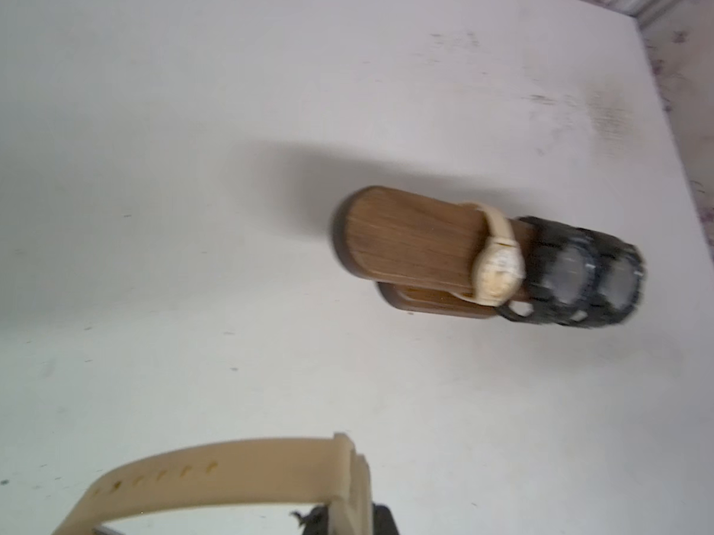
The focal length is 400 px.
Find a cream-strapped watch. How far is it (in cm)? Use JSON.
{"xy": [498, 267], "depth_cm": 24.0}
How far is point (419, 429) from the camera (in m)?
0.300
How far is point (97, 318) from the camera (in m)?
0.227
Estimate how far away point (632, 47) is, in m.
0.575
